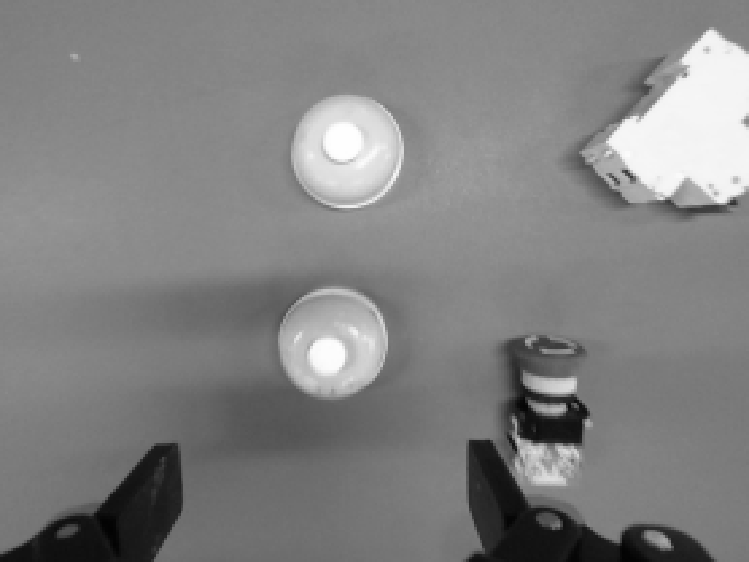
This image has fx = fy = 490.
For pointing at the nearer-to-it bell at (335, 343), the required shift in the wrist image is up.
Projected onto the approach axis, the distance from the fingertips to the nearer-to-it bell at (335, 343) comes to 0.099 metres.
